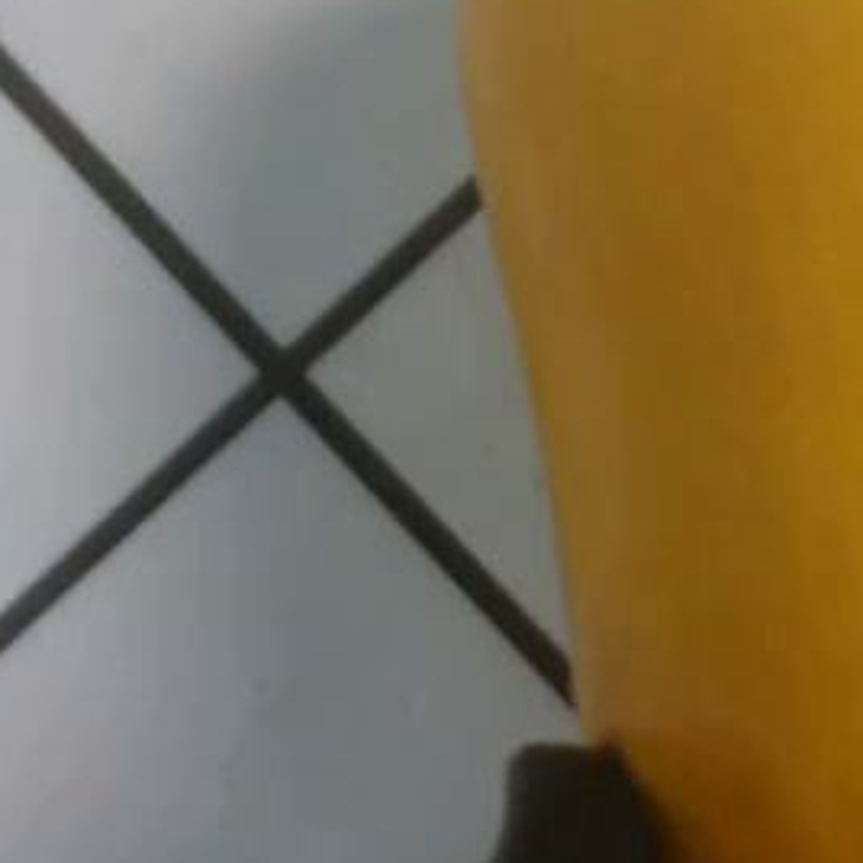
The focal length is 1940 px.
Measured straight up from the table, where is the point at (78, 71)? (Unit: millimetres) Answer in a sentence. It's 0 mm up.
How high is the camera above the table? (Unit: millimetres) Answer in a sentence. The camera is at 192 mm.
